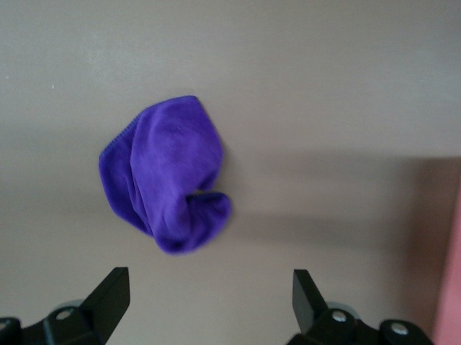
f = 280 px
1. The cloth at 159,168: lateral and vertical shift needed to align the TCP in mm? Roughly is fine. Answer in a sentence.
61 millimetres to the left and 51 millimetres up should do it.
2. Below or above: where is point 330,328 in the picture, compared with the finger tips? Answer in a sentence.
In the picture, point 330,328 is below the finger tips.
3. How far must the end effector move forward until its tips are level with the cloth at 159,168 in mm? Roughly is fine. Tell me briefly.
Roughly 125 millimetres.
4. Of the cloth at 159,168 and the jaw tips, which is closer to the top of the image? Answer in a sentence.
The cloth at 159,168 is nearer the top of the image than the jaw tips.
